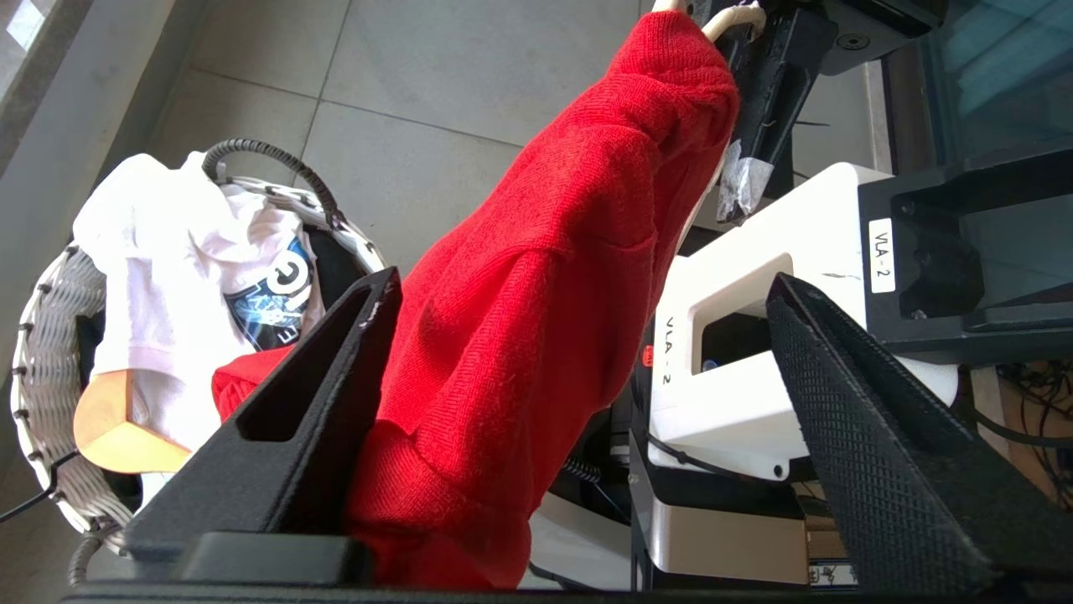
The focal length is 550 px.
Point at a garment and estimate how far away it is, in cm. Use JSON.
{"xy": [199, 252], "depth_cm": 54.2}
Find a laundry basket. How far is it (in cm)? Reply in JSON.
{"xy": [69, 292], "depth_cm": 52.9}
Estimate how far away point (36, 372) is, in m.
0.500
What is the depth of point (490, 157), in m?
1.052
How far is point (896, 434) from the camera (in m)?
0.076
